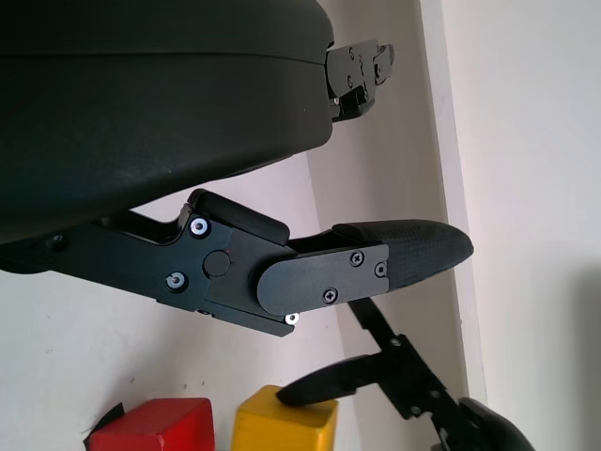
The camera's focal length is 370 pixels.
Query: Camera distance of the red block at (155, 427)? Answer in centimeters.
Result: The red block at (155, 427) is at a depth of 17.6 centimetres.
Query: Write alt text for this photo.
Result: Black robotic fingers reach over a pale surface with a red block and a yellow block.
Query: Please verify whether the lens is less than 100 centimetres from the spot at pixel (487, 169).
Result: yes
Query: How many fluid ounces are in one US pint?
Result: 16 US fluid ounces.
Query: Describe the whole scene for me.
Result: Black mechanical fingers with visible screws reach across the view, along with a large smooth black part in the upper left. Near the bottom, a red block and a yellow block sit on a pale surface. Light-coloured walls or panels with a white edge fill the right side.
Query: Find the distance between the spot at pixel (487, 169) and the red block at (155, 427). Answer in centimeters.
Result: The red block at (155, 427) lies at a distance from the spot at pixel (487, 169) of about 44.2 centimetres.
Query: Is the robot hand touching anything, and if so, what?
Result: A fingertip appears to touch the yellow block.
